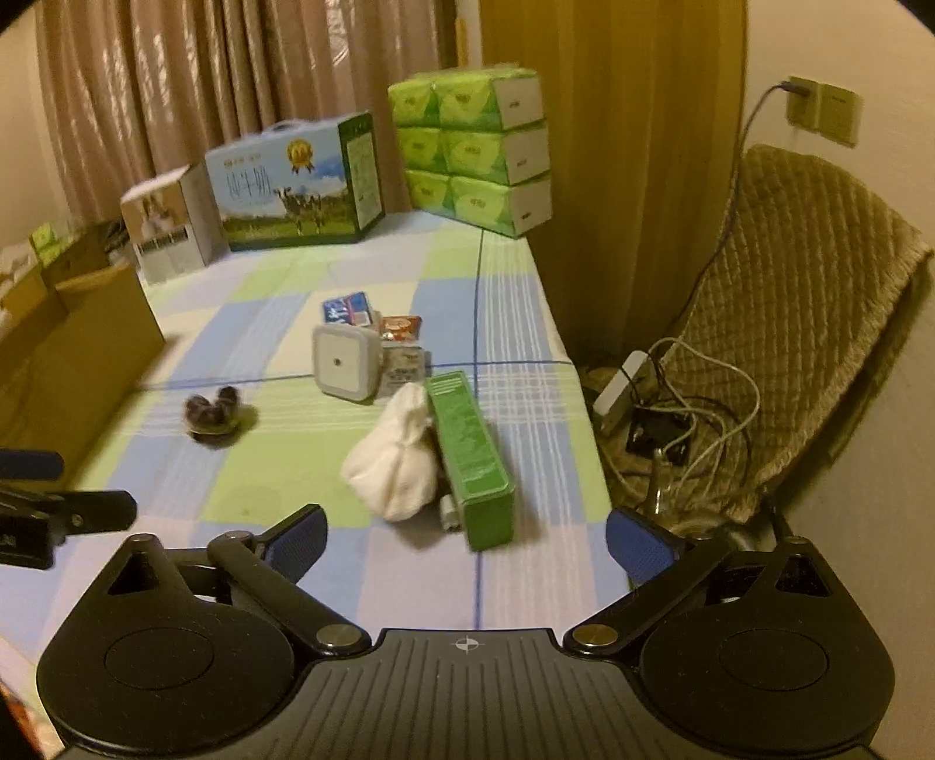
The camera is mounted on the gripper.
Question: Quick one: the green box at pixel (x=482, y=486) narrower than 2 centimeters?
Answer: No.

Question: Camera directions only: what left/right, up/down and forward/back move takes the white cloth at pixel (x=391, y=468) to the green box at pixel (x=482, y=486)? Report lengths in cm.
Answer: Right 5.4 centimeters; down 0.8 centimeters; back 1.4 centimeters.

